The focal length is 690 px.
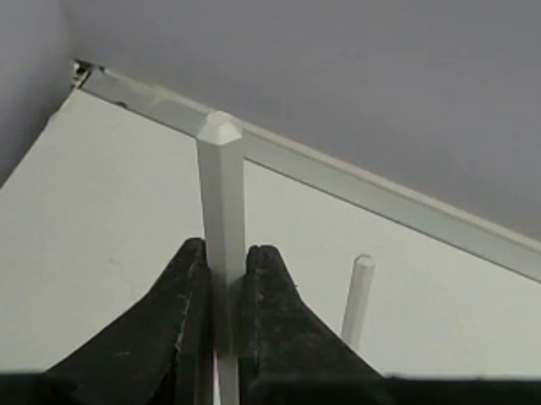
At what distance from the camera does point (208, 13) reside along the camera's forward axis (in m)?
0.46

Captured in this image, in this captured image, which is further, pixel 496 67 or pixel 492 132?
pixel 492 132

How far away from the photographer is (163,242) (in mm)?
467

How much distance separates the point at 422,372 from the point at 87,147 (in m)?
0.28

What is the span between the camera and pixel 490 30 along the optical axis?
0.39 meters

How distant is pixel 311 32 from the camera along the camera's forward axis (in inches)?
17.28

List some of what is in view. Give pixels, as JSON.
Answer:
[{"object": "upright white stick", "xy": [217, 166]}]

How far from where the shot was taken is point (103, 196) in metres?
0.48

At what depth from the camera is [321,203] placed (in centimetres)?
50.0

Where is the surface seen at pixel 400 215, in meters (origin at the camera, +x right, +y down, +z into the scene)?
(0.096, 0.010, 0.512)

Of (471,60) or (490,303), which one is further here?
(490,303)

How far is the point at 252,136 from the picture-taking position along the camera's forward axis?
20.91 inches

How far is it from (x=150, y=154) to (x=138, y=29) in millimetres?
92

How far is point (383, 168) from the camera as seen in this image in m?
0.53

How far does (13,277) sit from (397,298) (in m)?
0.25

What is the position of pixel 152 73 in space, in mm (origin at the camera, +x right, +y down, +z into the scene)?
(-92, -101, 535)

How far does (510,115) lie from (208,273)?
1.155 ft

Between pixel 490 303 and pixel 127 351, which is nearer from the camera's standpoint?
pixel 127 351
